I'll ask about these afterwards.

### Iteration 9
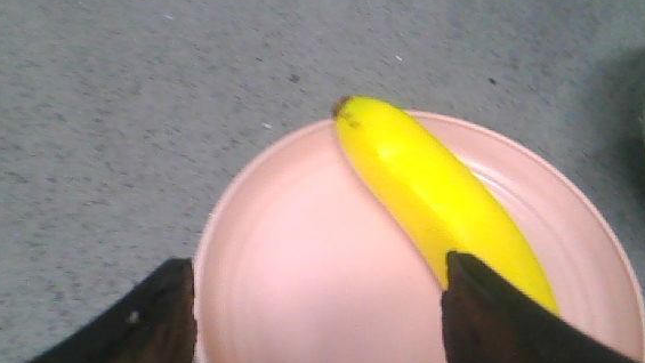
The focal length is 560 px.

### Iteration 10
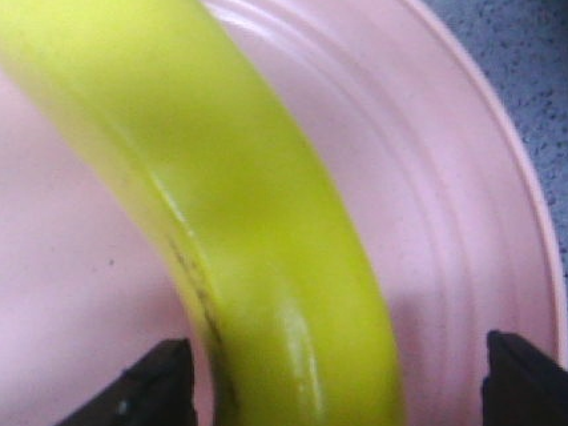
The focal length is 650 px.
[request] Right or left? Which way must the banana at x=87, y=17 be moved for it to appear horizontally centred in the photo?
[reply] right
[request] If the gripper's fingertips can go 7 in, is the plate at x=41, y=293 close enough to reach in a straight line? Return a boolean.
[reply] true
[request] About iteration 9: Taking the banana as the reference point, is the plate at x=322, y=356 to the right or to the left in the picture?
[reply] left
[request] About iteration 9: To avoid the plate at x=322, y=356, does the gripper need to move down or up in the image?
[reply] up
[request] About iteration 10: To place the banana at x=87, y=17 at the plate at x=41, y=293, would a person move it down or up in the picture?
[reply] down
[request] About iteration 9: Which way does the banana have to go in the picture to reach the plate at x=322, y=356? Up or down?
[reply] down
